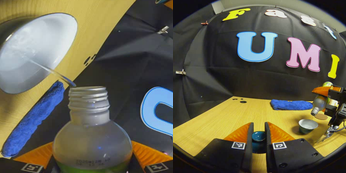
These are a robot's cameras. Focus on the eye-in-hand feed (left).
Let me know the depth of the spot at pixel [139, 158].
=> 83 millimeters.
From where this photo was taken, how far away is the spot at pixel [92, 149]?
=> 79 millimeters.
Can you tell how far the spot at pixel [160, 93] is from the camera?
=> 548 millimeters.
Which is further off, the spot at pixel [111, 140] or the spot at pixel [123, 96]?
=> The spot at pixel [123, 96].
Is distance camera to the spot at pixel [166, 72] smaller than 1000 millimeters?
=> Yes.
